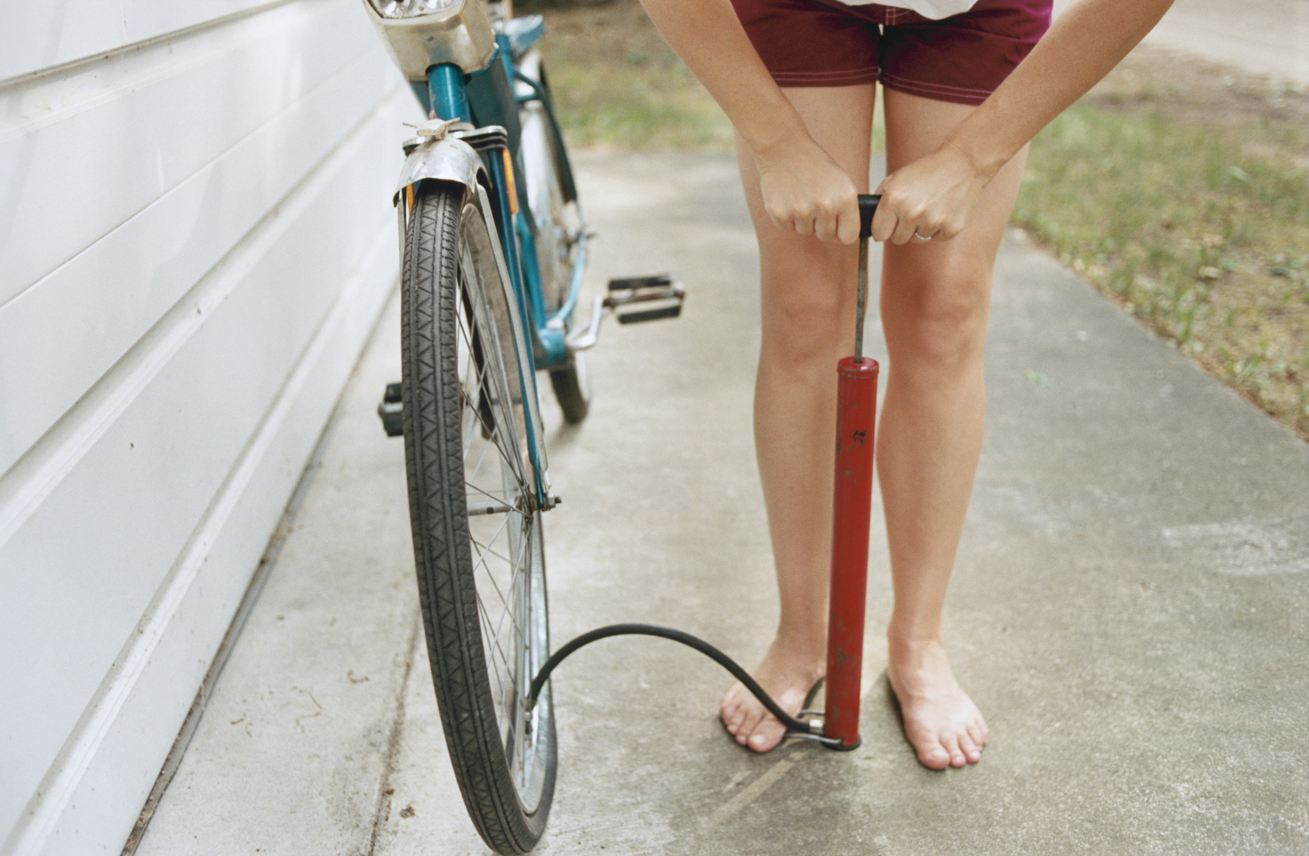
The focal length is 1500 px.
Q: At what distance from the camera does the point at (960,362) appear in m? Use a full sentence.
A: The z-distance from the camera to the point at (960,362) is 1.56 meters.
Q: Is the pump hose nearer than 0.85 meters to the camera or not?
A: No.
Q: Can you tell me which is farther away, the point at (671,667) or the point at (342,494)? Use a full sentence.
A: Seen from the camera, of the point at (671,667) and the point at (342,494) the further one is the point at (342,494).
